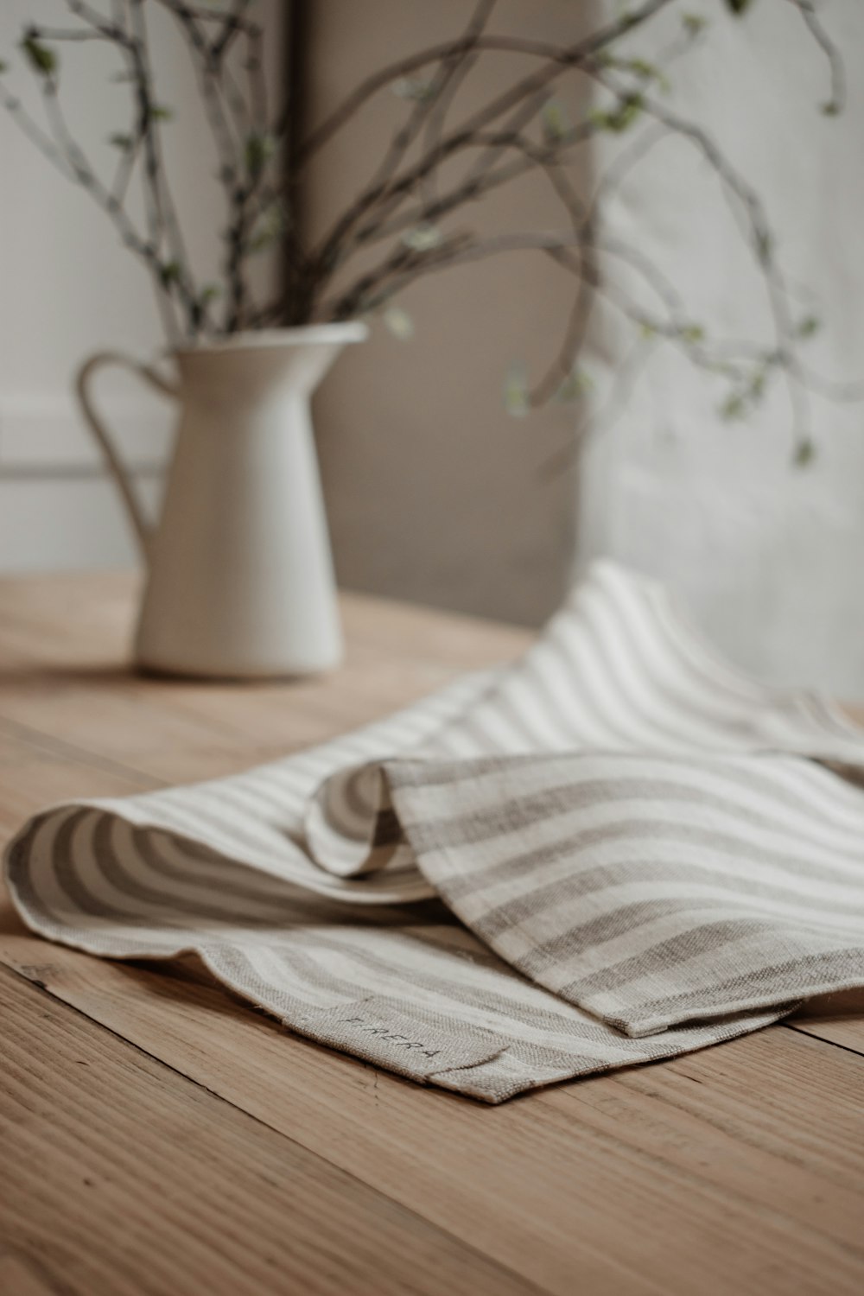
(1) How far back from the lens is the pitcher handle at (x=106, y=437) in cm?
Solution: Approximately 149.3 centimetres
(2) What's the as-the-crow-flies distance from the pitcher rim at (x=276, y=339) to the white ceramic pitcher at (x=236, y=510) in cm?
Solution: Approximately 11.5 centimetres
(3) Seen from the camera, which is farther off, point (x=69, y=894) or the white ceramic pitcher at (x=236, y=510)?
Solution: The white ceramic pitcher at (x=236, y=510)
(4) which one closer to camera, point (x=623, y=1011) or the pitcher rim at (x=276, y=339)?
Solution: Point (x=623, y=1011)
(5) If you measured straight from the pitcher handle at (x=106, y=437) to point (x=69, y=894) with a ruler, what would you get in cm?
Solution: Approximately 53.2 centimetres
(6) Estimate the distance from the camera to point (x=704, y=978). Use cm.
Solution: Approximately 93.3 centimetres
(7) How far does the camera sit from point (x=857, y=1114) in cm?
Solution: Approximately 87.2 centimetres
